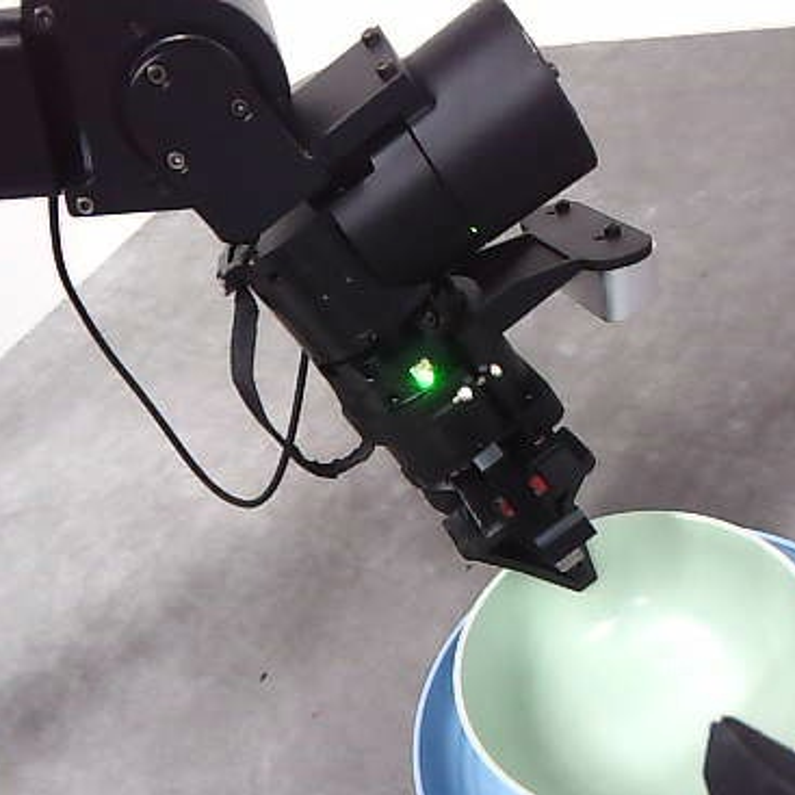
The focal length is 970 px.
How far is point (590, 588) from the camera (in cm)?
41.8
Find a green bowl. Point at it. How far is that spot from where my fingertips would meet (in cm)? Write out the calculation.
Where the fingertips would meet: pixel (354, 751), depth ≈ 12.3 cm
Green bowl: pixel (592, 692), depth ≈ 41.9 cm
Ahead = object depth - fingertip depth = 41.9 - 12.3 = 29.6 cm
Right of the fingertips ≈ 10.4 cm
Down from the fingertips ≈ 4.5 cm
Distance = sqrt(ahead^2 + right^2 + down^2) = sqrt(29.6^2 + 10.4^2 + 4.5^2) = 31.7 cm
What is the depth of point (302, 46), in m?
1.025
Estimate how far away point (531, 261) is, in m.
0.320
